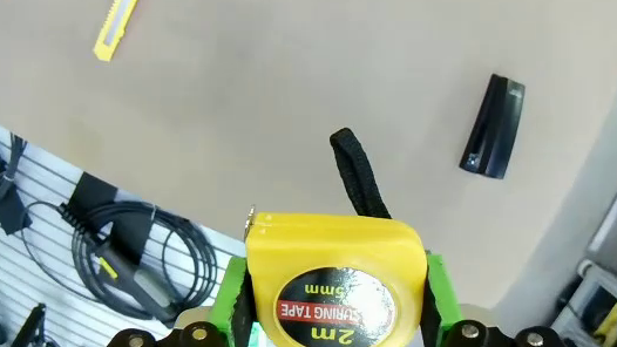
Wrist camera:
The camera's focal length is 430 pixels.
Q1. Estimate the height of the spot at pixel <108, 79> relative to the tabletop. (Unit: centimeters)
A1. 0.0

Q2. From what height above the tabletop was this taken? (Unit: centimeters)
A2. 44.5

